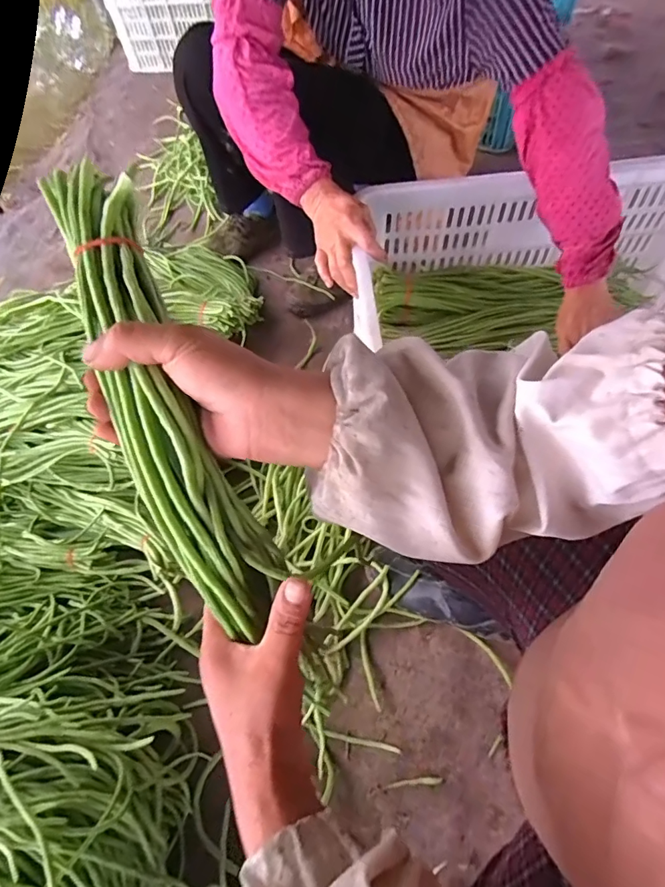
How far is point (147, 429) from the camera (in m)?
0.284
